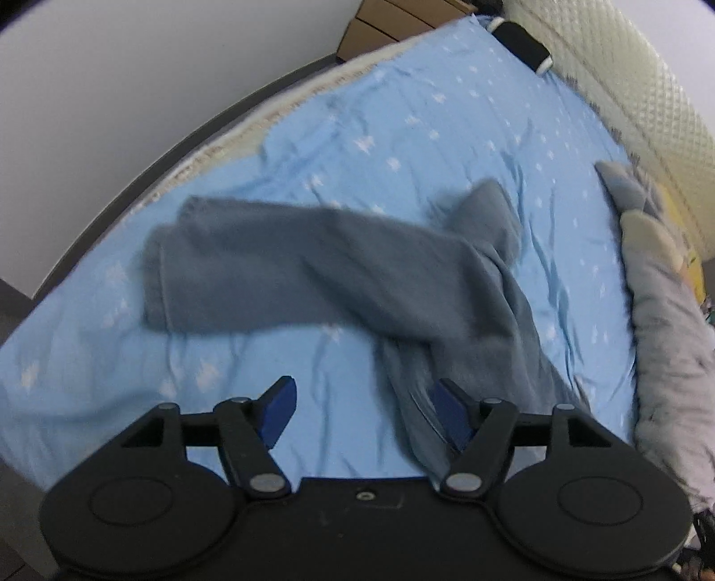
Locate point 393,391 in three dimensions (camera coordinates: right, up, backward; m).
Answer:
(0.029, -0.091, -0.349)

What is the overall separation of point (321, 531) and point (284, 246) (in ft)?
0.83

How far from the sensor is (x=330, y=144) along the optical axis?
0.41 meters

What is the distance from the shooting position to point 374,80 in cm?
46.9

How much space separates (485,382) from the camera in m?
0.29

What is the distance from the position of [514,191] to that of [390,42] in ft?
3.39

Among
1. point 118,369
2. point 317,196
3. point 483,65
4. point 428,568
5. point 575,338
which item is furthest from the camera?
point 483,65

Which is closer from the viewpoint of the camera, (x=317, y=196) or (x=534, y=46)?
(x=317, y=196)

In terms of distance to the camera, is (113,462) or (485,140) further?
(485,140)

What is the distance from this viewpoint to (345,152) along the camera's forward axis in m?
0.42

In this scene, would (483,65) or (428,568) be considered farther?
(483,65)

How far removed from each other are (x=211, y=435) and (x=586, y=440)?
11.1 centimetres

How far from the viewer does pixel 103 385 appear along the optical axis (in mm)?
233

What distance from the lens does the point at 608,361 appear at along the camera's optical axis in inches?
21.20

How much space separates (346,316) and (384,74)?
45.2 centimetres

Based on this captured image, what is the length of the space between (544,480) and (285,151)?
16.46 inches

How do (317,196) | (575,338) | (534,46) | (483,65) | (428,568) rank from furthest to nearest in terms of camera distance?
1. (534,46)
2. (483,65)
3. (575,338)
4. (317,196)
5. (428,568)

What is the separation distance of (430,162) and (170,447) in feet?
1.67

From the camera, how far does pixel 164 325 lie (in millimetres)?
252

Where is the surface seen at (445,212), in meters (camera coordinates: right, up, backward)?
(0.114, 0.137, -0.458)

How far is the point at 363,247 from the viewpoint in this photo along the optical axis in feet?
0.94

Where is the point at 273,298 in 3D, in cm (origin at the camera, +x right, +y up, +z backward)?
(-8.5, 0.7, -29.5)

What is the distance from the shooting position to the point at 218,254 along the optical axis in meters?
0.26
